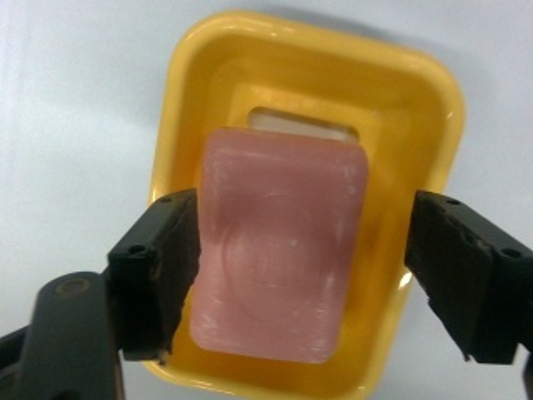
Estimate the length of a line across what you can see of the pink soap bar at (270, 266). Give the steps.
Actual span ≈ 7.5 cm
Endpoints: (258, 355), (289, 136)
Span in pixels = √((289 − 258)² + (355 − 136)²) = 221 px
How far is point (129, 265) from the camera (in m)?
0.066
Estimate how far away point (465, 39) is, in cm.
13.7
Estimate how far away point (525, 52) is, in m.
0.137
